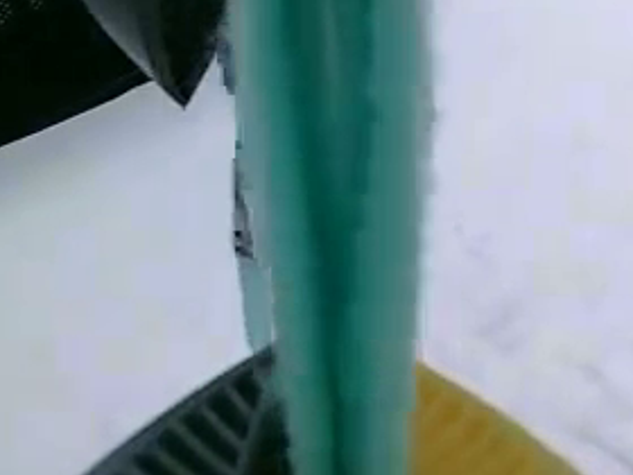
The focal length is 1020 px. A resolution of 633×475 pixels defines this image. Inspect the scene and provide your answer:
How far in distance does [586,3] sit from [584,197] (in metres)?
0.15

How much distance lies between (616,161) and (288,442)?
1.021ft

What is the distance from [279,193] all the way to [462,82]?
368 mm

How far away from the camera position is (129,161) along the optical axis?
47.0cm

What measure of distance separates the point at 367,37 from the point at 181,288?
30.2cm

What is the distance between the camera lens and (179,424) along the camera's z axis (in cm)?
11.7

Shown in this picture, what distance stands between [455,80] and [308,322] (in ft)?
1.21

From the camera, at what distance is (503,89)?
1.487 ft

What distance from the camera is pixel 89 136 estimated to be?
19.36 inches

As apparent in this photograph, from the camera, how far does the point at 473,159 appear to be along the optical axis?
41.8 cm

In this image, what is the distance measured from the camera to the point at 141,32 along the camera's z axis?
0.12m

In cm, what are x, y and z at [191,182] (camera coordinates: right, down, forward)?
(-5.5, -2.4, 44.8)

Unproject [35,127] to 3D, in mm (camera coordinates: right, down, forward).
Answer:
(-181, -71, 670)

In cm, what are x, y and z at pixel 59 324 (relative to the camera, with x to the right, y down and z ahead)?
(-9.6, 3.2, 39.5)

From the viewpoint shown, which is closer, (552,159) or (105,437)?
(105,437)

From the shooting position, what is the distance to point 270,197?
10.9 cm

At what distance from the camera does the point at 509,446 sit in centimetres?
11.8

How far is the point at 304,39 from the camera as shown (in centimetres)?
10.3
